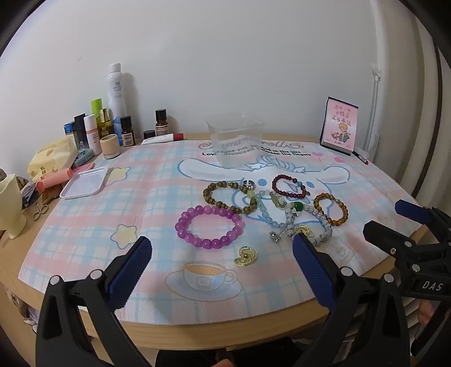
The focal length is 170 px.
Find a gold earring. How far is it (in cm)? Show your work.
Position in the image: (246, 255)
Edge pixels: (238, 253), (254, 261)
Size in the image = √((254 − 238)² + (261 − 253)²) = 18 px
True size ≈ 1.7 cm
Depth = focal length × true size / size in the image = 170 × 1.7 / 18 = 16.1 cm
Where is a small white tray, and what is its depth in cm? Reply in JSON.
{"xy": [84, 182], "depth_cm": 25.1}
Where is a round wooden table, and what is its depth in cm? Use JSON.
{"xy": [197, 332], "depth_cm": 9.7}
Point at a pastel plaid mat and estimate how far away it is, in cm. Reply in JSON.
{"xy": [152, 197], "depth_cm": 22.8}
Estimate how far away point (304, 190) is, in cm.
24.7
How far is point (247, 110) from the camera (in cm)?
48.9
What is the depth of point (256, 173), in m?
0.294
